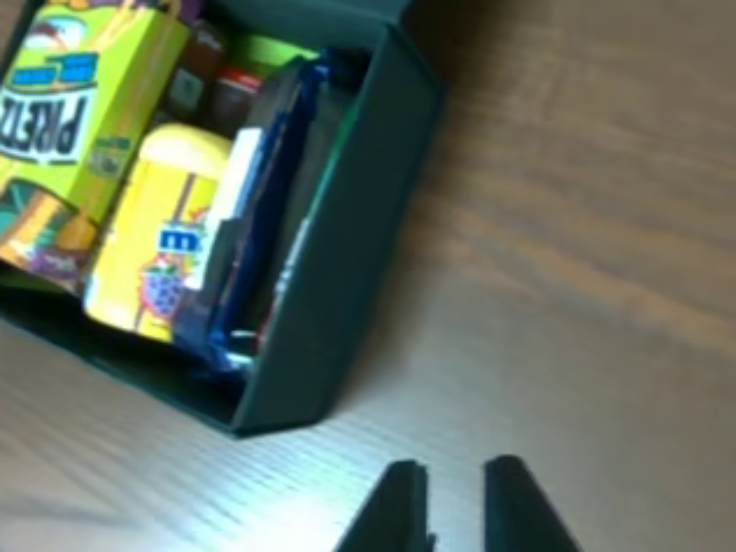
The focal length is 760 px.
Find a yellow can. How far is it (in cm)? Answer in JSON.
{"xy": [154, 250], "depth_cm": 32.0}
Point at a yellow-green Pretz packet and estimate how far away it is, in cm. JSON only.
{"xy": [50, 152], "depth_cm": 34.0}
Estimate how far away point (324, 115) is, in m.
0.336
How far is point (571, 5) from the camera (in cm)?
37.5
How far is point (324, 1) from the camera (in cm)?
32.4
